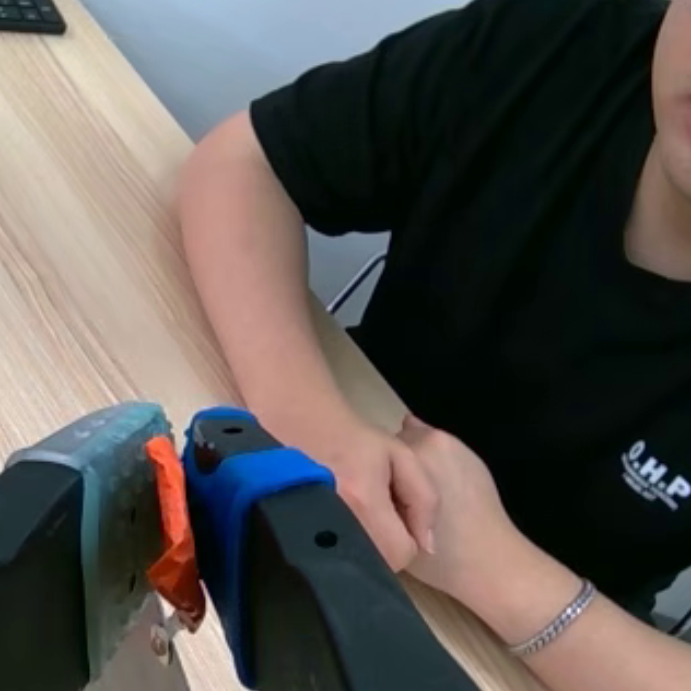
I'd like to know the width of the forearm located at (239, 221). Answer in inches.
3.1in
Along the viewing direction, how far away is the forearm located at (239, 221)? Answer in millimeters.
602mm
